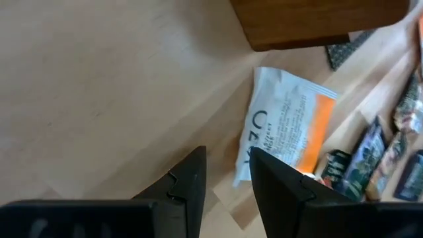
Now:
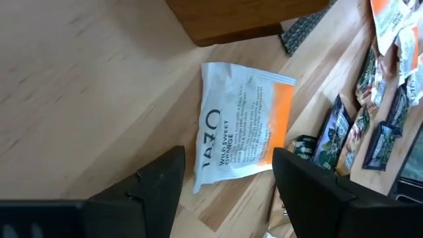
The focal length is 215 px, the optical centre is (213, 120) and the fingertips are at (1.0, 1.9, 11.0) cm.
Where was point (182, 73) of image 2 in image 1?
[236, 74]
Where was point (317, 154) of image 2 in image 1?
[349, 171]
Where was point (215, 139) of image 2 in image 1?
[259, 139]
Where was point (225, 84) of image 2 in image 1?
[274, 88]
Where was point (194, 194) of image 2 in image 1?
[233, 187]
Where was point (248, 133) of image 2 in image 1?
[288, 139]
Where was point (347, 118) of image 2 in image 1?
[384, 140]
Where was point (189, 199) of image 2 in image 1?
[226, 193]
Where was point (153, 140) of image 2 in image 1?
[200, 133]
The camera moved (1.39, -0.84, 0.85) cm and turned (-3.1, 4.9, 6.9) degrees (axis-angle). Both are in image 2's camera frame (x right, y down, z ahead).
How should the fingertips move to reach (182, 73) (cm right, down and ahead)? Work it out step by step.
Match in image 1: (236, 74)
Lens distortion: small
Corrected for the turn = (236, 74) rotated by (3.1, -4.9, -6.9) degrees = (211, 61)
Shift in x = 211 - 182 = 29 px
Pixels from centre = 211 - 213 = -2 px
Depth = (focal length * move right - pixels from centre * move ahead) / shift = (215 * 1.39 - (-2) * 0.85) / 29 = (298.85 - (-1.7)) / 29 = 300.55 / 29 = 10.4 cm
Right of the camera = (x - centre x) * depth / focal length = (182 - 213) * 10.4 / 215 = -1.5 cm
Down from the camera = (y - centre y) * depth / focal length = (73 - 120) * 10.4 / 215 = -2.3 cm
From the fingertips = (right, down, depth) - fingertips = (-1.5, -2.3, 10.4) - (1.0, 1.9, 11.0) = (-2.5, -4.2, -0.6) cm
Would the fingertips close on that exact spot? no
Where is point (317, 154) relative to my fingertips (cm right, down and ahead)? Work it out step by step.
Match in image 1: (349, 171)
Lens distortion: small
Corrected for the turn = (349, 171) rotated by (3.1, -4.9, -6.9) degrees = (328, 142)
Shift in y = 142 - 154 = -12 px
Pixels from centre = 142 - 120 = 22 px
Depth = (focal length * move down - pixels from centre * move ahead) / shift = (215 * (-0.84) - 22 * 0.85) / (-12) = (-180.6 - 18.7) / (-12) = -199.3 / (-12) = 16.6 cm
Right of the camera = (x - centre x) * depth / focal length = (317 - 213) * 16.6 / 215 = 8.0 cm
Down from the camera = (y - centre y) * depth / focal length = (154 - 120) * 16.6 / 215 = 2.6 cm
From the fingertips = (right, down, depth) - fingertips = (8.0, 2.6, 16.6) - (1.0, 1.9, 11.0) = (7.0, 0.7, 5.6) cm
Would the fingertips close on that exact spot? no
